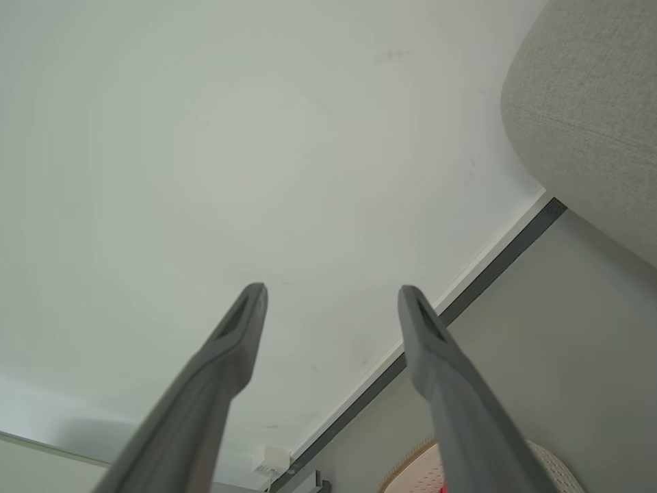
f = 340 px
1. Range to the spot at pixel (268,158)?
55.5 centimetres.
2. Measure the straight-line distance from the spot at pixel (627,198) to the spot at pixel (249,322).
28.8 centimetres.
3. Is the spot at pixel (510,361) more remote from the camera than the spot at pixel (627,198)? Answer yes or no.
Yes.
